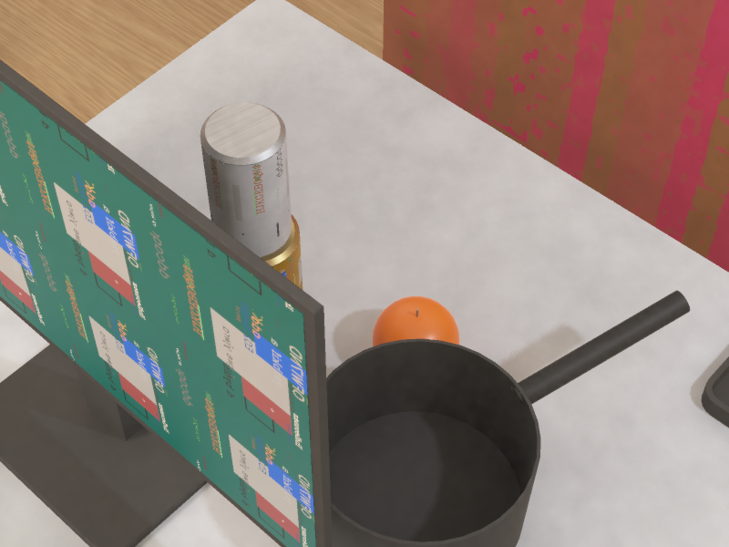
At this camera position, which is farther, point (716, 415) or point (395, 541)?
point (716, 415)

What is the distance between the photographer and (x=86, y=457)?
1275 millimetres

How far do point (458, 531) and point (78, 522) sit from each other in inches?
13.26

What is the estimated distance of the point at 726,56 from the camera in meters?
1.56

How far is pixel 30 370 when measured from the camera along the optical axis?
4.373 feet

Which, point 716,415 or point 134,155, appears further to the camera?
point 134,155

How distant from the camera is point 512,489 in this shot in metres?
1.26

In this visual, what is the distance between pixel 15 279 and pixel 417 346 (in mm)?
352

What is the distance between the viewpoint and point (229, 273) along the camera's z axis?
0.85m

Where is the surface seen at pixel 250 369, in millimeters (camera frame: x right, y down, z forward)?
(-76, 64, 928)

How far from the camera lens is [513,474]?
1.27 metres

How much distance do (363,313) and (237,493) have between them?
0.33 m

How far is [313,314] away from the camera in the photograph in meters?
0.81

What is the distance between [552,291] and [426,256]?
133 millimetres

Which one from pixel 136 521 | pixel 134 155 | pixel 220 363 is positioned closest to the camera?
pixel 220 363

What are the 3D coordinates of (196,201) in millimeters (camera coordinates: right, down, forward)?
(-178, -77, 1476)

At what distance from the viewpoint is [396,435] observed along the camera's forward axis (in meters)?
1.30
